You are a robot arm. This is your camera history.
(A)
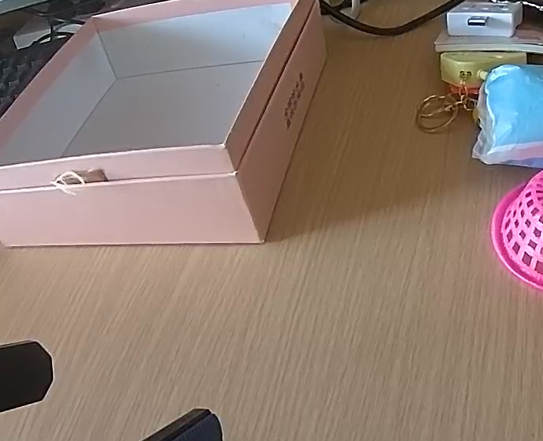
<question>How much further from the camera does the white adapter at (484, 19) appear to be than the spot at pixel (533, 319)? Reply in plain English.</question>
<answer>The depth gap between the spot at pixel (533, 319) and the farther white adapter at (484, 19) is 4.7 in.</answer>
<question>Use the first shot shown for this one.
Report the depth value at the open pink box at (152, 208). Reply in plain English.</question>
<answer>The distance between the lens and the open pink box at (152, 208) is 12.9 in.</answer>
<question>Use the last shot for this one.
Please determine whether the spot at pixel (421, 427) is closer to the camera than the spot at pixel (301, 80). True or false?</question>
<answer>true</answer>
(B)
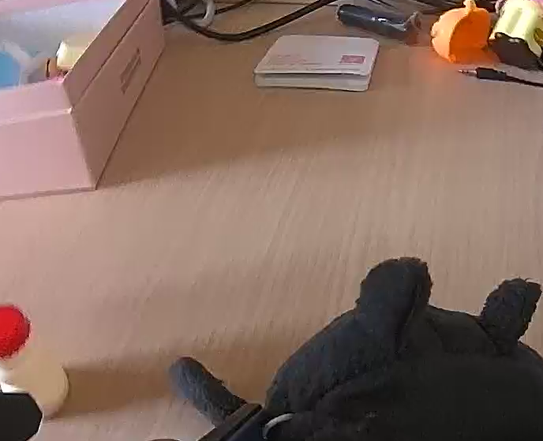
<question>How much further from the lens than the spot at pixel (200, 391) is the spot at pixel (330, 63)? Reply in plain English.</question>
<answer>The front-to-back separation from the spot at pixel (200, 391) back to the spot at pixel (330, 63) is 7.9 in.</answer>
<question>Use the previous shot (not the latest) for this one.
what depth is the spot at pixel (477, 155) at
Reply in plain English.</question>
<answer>The camera sees the spot at pixel (477, 155) at a depth of 11.3 in.</answer>
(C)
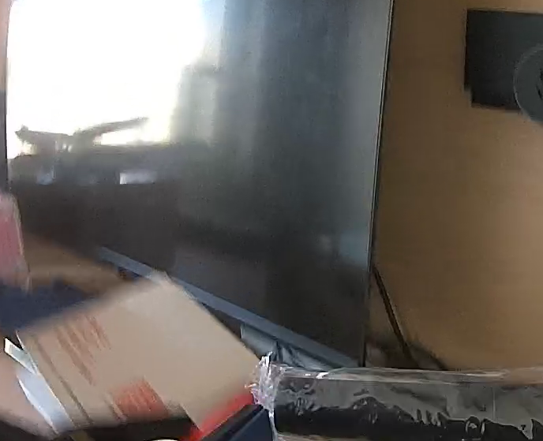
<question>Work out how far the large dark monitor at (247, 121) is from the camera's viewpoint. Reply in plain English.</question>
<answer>The camera is separated from the large dark monitor at (247, 121) by 20.4 in.</answer>
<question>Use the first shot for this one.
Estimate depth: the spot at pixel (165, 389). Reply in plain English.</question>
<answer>Along the camera's viewing axis, the spot at pixel (165, 389) is 11.0 in out.</answer>
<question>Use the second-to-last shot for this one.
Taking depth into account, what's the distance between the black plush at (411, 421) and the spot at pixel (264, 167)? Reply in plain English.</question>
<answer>The distance from the black plush at (411, 421) to the spot at pixel (264, 167) is 9.1 in.</answer>
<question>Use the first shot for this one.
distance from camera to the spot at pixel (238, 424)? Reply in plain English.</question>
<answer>The depth of the spot at pixel (238, 424) is 10.0 in.</answer>
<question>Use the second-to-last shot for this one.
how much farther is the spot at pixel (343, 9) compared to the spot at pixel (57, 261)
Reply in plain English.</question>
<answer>Subtracting the depth of the spot at pixel (57, 261) from that of the spot at pixel (343, 9) gives 7.1 in.</answer>
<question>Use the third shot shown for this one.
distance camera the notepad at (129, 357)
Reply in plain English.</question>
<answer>The distance from the camera to the notepad at (129, 357) is 9.0 in.</answer>
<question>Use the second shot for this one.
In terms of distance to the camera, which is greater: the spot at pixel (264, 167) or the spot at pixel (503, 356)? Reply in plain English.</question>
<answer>Of the spot at pixel (264, 167) and the spot at pixel (503, 356), the more distant from the viewpoint is the spot at pixel (264, 167).</answer>
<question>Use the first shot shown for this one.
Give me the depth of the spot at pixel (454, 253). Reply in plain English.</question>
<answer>In camera coordinates, the spot at pixel (454, 253) has a depth of 11.3 in.</answer>
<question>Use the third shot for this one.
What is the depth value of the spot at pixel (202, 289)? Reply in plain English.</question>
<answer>The distance from the camera to the spot at pixel (202, 289) is 24.2 in.</answer>
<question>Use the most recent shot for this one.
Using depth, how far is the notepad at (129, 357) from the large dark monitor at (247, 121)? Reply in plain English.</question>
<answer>Measured point to point, the notepad at (129, 357) and the large dark monitor at (247, 121) are 12.7 in apart.</answer>
